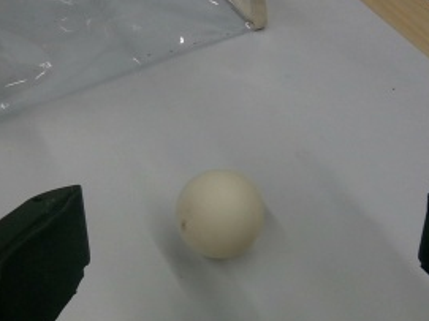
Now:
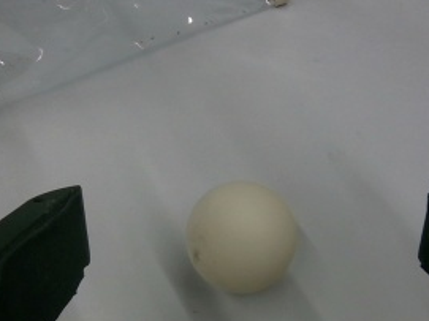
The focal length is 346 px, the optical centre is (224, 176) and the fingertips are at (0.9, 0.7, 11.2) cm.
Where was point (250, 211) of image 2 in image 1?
[226, 191]
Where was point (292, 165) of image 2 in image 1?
[265, 161]
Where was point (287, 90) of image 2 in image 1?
[262, 101]
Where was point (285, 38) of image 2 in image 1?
[262, 57]
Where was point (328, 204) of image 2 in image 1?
[295, 193]
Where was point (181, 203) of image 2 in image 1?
[170, 190]
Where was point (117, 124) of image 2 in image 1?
[118, 126]
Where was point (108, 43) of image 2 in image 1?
[110, 58]
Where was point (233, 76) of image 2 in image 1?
[217, 88]
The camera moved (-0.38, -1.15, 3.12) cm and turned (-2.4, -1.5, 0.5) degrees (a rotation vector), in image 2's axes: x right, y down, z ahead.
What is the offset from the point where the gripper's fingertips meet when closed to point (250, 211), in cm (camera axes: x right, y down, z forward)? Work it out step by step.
Same point in image 1: (226, 191)
Lens distortion: small
Without the rotation = (226, 191) rotated by (2.4, 1.5, -0.5) degrees = (235, 176)
Parallax in y = 176 - 211 = -35 px
Pixels from centre = 176 - 176 = 0 px
Depth = (focal length * move down - pixels from centre * move ahead) / parallax = (346 * (-1.15) - 0 * 3.12) / (-35) = (-397.9 - 0) / (-35) = -397.9 / (-35) = 11.4 cm
Right of the camera = (x - centre x) * depth / focal length = (250 - 224) * 11.4 / 346 = 0.9 cm
Down from the camera = (y - centre y) * depth / focal length = (211 - 176) * 11.4 / 346 = 1.2 cm
Offset = (right, down, depth) - fingertips = (0.9, 1.2, 11.4) - (0.9, 0.7, 11.2) = (0.0, 0.5, 0.2) cm
Would the fingertips close on that exact spot? yes
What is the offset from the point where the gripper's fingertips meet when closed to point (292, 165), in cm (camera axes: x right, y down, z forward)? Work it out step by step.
Same point in image 1: (265, 161)
Lens distortion: small
Without the rotation = (265, 161) rotated by (2.4, 1.5, -0.5) degrees = (274, 146)
Parallax in y = 146 - 165 = -19 px
Pixels from centre = 146 - 176 = -30 px
Depth = (focal length * move down - pixels from centre * move ahead) / parallax = (346 * (-1.15) - (-30) * 3.12) / (-19) = (-397.9 - (-93.6)) / (-19) = -304.3 / (-19) = 16.0 cm
Right of the camera = (x - centre x) * depth / focal length = (292 - 224) * 16.0 / 346 = 3.1 cm
Down from the camera = (y - centre y) * depth / focal length = (165 - 176) * 16.0 / 346 = -0.5 cm
Offset = (right, down, depth) - fingertips = (3.1, -0.5, 16.0) - (0.9, 0.7, 11.2) = (2.2, -1.2, 4.8) cm
Would the fingertips close on that exact spot? no
